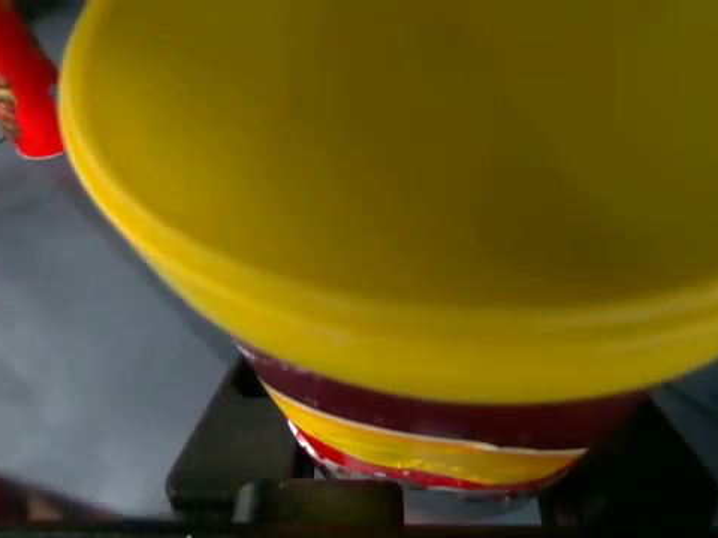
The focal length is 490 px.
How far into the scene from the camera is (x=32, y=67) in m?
0.363

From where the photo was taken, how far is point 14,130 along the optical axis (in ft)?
1.256

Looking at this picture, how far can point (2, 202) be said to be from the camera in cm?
37.6

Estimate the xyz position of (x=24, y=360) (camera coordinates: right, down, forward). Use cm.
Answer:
(-19.6, 5.4, 29.3)

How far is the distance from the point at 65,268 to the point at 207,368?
0.445ft

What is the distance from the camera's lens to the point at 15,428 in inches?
10.56

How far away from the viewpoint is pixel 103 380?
28.0 centimetres

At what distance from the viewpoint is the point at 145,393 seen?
10.72 inches

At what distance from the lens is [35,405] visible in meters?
0.275

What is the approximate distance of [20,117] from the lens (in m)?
0.375

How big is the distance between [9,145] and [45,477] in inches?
11.71

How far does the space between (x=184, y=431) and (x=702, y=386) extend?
0.841 feet

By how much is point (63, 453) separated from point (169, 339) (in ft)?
0.249

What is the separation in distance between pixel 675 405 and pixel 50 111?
0.461 metres

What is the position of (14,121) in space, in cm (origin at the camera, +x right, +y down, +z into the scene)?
(-26.0, -11.1, 37.7)

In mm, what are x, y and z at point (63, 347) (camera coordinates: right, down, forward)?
(-175, 47, 296)

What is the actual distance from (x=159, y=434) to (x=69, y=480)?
0.046 meters

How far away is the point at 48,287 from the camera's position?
324 millimetres
